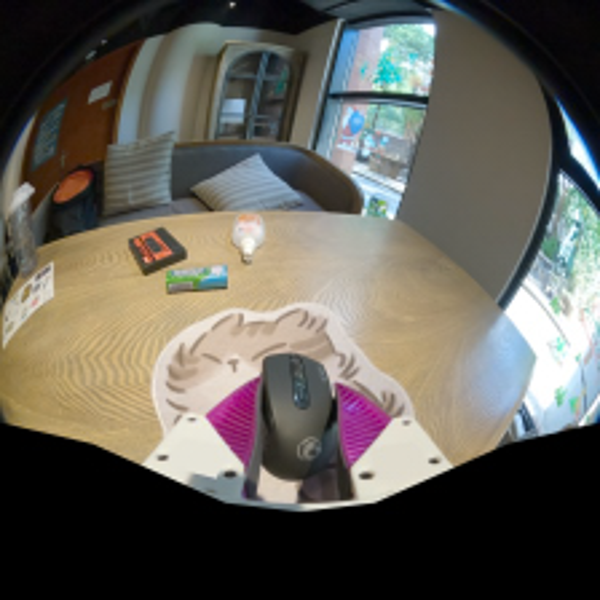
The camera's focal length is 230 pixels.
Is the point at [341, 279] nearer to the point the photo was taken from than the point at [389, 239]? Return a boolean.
True
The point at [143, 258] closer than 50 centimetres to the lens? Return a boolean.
True
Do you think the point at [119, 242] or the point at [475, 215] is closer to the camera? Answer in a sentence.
Of the point at [119, 242] and the point at [475, 215], the shallower in depth is the point at [119, 242].
